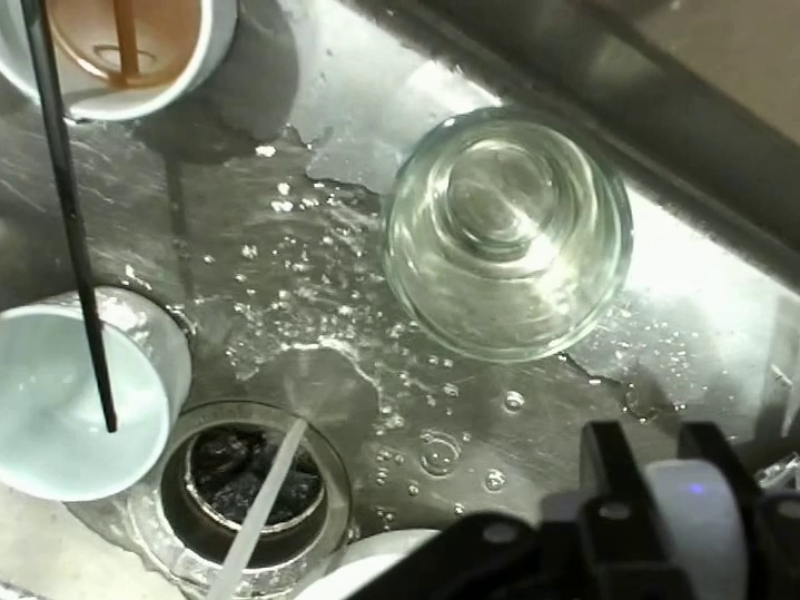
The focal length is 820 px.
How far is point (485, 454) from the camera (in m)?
0.44
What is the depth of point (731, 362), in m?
0.43
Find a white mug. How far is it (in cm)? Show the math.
Pixel: (10, 357)
Opposite edges: (35, 303), (59, 500)
Span in the image = √((59 - 35)² + (500 - 303)²) = 198 px
Real span ≈ 8.7 cm
Depth = focal length · real span / span in the image = 820 · 8.7 / 198 = 36.0 cm
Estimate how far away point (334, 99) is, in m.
0.37
